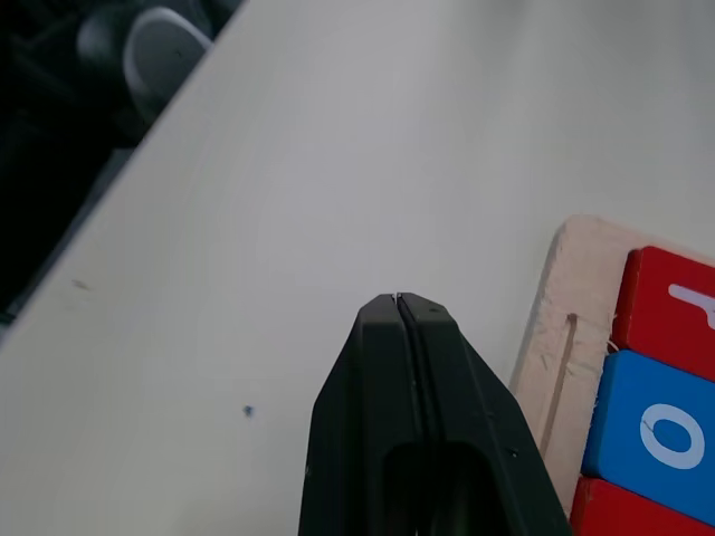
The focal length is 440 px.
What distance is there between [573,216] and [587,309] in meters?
0.035

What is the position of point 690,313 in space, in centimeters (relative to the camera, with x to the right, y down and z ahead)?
(9.5, 1.2, 12.1)

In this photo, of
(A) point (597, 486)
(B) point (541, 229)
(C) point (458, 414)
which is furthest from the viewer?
(B) point (541, 229)

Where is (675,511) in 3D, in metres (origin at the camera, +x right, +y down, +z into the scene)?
(0.074, 0.055, 0.099)

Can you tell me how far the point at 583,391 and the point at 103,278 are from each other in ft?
0.490

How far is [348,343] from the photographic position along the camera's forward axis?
0.267 ft

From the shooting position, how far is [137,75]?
282 mm

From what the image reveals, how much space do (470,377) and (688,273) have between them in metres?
0.101

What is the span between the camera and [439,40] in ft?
0.590

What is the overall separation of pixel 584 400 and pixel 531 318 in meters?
0.027

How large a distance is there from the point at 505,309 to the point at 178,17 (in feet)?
0.979

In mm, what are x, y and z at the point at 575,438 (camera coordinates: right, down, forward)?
(58, 44, 113)

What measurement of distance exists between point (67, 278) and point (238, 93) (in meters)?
0.091

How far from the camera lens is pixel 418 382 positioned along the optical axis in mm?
66

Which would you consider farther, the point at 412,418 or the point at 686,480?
the point at 686,480

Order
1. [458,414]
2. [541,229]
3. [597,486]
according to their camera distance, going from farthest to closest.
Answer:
[541,229]
[597,486]
[458,414]

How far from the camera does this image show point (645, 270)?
12.7cm

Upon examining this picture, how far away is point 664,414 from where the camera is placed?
0.109m

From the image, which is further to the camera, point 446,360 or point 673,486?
point 673,486

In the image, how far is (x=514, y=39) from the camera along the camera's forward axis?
0.180 metres

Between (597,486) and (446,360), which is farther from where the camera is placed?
(597,486)

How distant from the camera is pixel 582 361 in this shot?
0.124 metres

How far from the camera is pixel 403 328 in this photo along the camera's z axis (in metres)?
0.076
